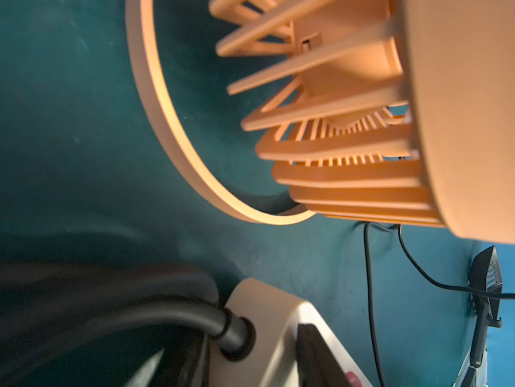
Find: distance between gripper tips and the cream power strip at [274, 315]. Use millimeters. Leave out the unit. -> 10
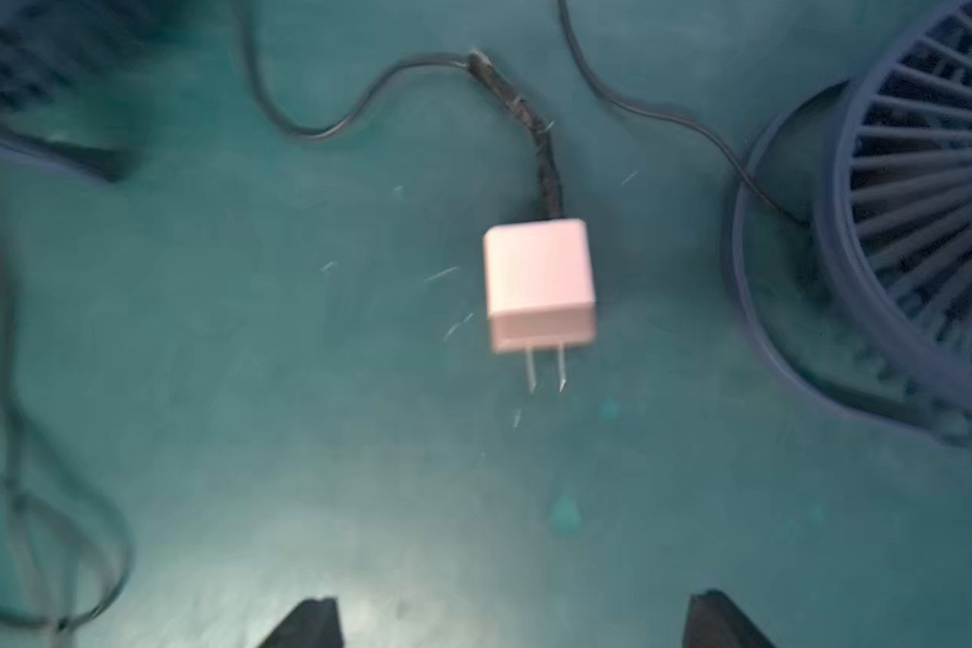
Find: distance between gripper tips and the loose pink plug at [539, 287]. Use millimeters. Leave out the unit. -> 131
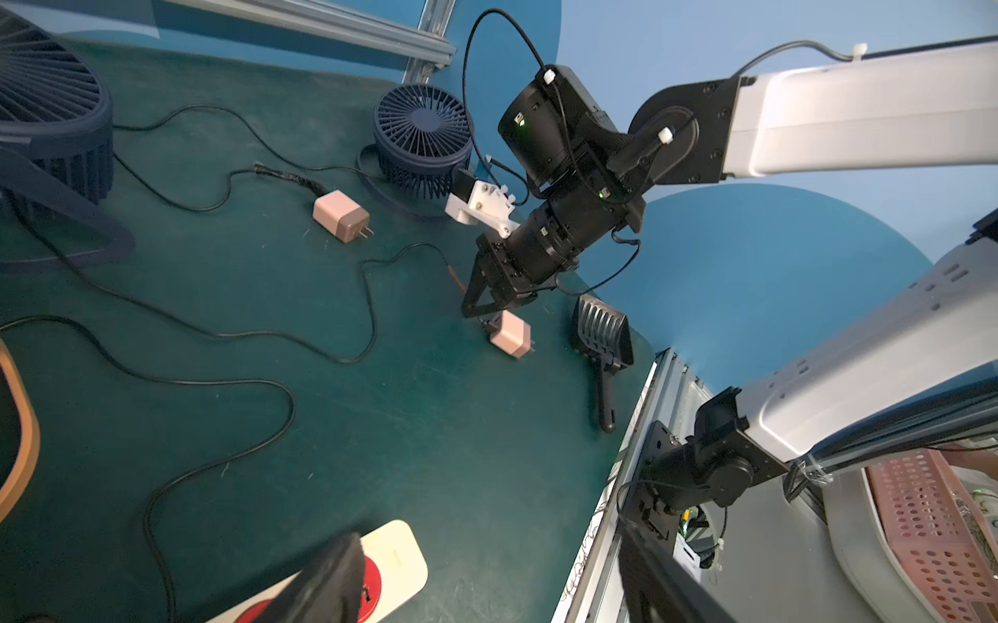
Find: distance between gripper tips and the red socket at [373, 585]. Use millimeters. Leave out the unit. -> 166
